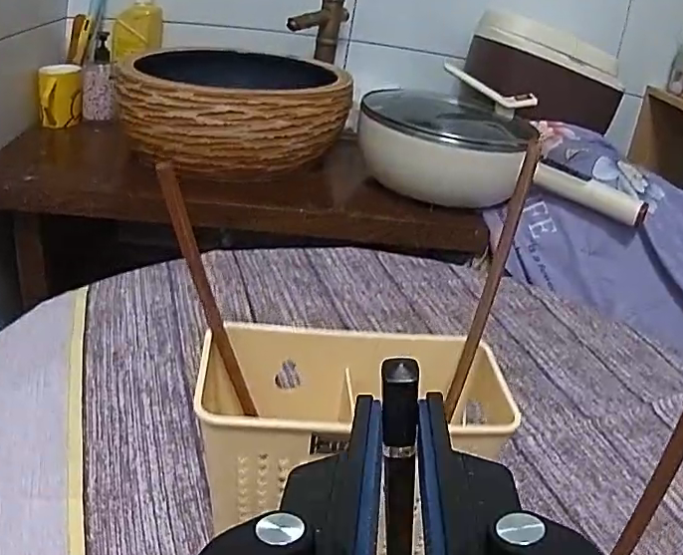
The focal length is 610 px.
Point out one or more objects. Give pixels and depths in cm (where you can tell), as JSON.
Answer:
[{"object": "cream caddy", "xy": [245, 471], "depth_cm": 25.9}, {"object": "striped purple table runner", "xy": [603, 392], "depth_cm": 53.7}, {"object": "black chopstick", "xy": [399, 541]}]

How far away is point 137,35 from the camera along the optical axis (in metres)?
1.06

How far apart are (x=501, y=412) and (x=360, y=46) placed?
3.419 ft

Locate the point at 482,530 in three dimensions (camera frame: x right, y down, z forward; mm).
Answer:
(19, 35, 79)

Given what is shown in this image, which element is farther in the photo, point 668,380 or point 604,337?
point 604,337

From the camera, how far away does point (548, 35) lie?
98.6cm

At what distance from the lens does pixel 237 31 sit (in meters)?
1.14

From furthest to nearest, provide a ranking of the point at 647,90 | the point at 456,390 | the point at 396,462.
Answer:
the point at 647,90 > the point at 456,390 > the point at 396,462

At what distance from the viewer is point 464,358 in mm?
309

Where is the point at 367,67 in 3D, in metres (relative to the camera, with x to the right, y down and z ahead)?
(0.049, -0.428, 1.196)

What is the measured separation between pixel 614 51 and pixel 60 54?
1188mm

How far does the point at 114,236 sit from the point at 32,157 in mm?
222

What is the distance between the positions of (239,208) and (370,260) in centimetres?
21.4

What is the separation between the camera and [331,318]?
601mm

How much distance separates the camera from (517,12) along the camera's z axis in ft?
3.79

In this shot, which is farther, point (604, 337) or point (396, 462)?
point (604, 337)

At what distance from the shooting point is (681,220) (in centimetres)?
82.5

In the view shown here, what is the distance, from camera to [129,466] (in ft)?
1.30
